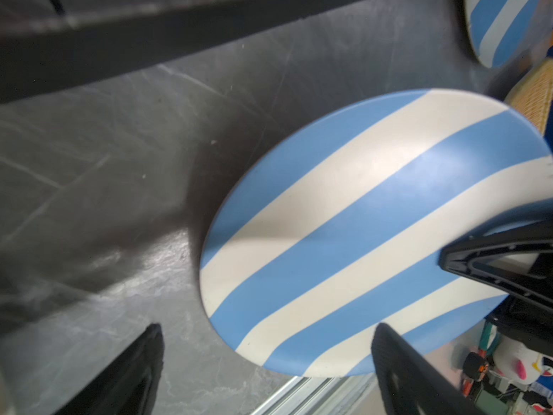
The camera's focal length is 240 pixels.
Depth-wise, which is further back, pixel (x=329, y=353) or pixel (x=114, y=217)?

Pixel (x=329, y=353) is farther.

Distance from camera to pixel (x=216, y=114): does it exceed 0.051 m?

yes

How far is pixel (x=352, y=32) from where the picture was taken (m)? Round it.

Roughly 0.15 m from the viewpoint.

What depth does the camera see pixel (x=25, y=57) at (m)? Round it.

0.08 m, roughly.

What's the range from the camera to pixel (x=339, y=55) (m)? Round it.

About 0.15 m from the camera.

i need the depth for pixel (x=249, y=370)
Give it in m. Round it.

Looks like 0.18 m.

